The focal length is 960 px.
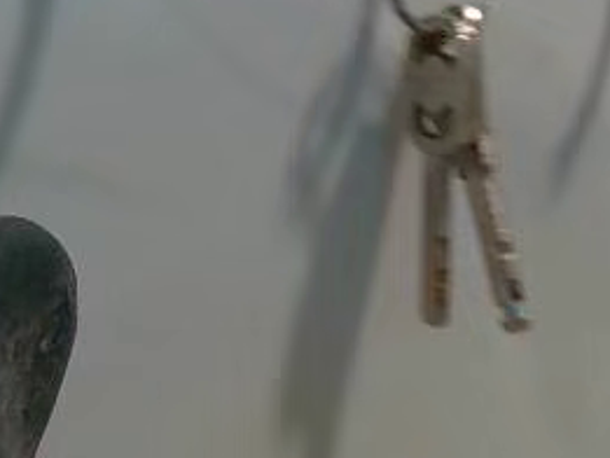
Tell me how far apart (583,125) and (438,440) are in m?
0.076

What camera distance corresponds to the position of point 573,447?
0.230 m

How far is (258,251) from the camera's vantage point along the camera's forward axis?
0.180 metres

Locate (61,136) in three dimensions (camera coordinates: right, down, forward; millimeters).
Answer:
(-40, -15, 158)

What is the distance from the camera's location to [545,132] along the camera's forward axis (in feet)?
0.671

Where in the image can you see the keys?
[456, 160]

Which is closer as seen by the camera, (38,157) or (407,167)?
(38,157)

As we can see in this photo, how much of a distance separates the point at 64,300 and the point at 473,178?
9.2 centimetres

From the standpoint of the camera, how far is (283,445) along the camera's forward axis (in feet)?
0.630

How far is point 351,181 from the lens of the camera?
0.186 metres

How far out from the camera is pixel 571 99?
206 millimetres

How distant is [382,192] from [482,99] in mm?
30

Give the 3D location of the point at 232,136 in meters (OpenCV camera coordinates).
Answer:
(-0.013, -0.017, 0.172)

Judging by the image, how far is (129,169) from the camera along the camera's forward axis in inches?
6.47

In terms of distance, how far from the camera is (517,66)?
0.648ft

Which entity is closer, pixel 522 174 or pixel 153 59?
pixel 153 59
